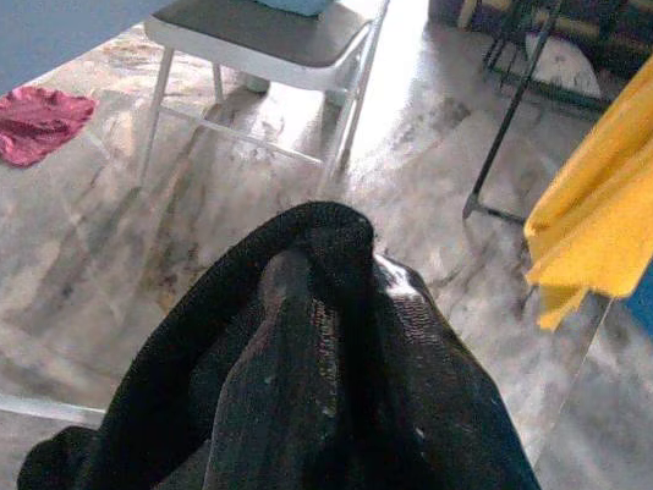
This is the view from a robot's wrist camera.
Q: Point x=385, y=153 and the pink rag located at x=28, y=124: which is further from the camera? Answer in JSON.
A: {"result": "point x=385, y=153"}
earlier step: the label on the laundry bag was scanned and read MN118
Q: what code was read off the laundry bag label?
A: mn118
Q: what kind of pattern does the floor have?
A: marble-like veins and streaks
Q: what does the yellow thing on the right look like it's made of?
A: it looks like it's made of fabric.
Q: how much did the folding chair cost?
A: i can't tell what the chair cost from a photo.
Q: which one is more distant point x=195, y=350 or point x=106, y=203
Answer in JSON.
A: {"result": "point x=106, y=203"}
